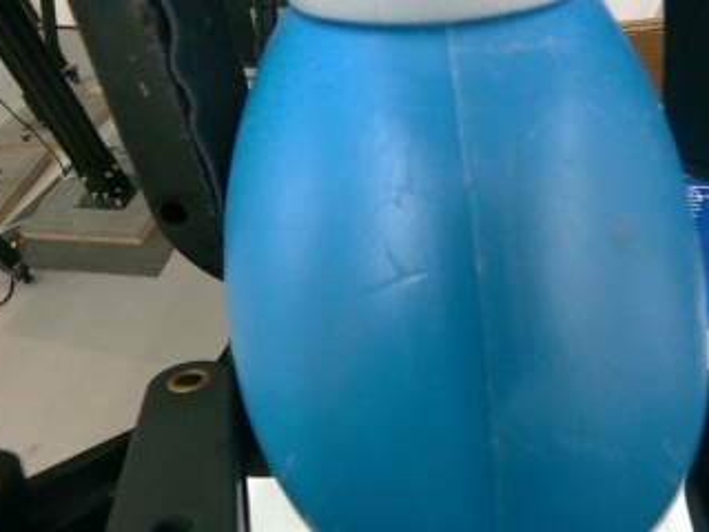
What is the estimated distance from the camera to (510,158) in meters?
0.054

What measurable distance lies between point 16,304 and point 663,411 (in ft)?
5.184

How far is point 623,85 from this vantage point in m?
0.055

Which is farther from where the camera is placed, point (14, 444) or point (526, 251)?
point (14, 444)

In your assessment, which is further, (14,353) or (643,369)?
(14,353)

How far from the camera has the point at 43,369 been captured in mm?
1185

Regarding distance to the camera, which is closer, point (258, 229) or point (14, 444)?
point (258, 229)

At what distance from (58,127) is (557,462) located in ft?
5.229

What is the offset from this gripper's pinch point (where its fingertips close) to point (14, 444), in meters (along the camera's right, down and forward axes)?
(-0.720, 0.364, 0.954)

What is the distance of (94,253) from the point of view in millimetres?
1434

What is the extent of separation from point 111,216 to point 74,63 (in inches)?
52.69

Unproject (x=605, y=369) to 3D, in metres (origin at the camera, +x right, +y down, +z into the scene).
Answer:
(0.030, 0.012, 0.056)

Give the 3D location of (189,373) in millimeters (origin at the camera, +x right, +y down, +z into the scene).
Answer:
(-27, 18, 84)

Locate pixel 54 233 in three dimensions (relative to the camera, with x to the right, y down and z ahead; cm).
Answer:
(-87.0, -9.4, 148.8)

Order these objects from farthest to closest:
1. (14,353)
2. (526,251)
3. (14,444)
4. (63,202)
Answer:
(63,202) → (14,353) → (14,444) → (526,251)

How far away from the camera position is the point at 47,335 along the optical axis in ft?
4.110

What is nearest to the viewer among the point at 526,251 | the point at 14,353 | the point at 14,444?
the point at 526,251

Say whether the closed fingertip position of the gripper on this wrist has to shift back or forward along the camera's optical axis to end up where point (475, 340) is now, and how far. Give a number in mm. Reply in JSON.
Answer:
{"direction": "back", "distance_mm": 56}

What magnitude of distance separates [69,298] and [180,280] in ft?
0.953

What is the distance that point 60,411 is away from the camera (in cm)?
110.2

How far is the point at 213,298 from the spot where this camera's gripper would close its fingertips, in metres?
1.206

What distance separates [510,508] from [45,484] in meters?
0.066

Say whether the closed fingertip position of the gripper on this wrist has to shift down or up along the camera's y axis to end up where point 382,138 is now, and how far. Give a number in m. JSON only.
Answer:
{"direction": "up", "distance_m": 0.021}

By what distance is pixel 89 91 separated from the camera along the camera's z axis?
7.026ft

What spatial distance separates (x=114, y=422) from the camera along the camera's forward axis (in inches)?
41.87

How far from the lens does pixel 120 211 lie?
151.7 centimetres

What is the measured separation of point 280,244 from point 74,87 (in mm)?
2580
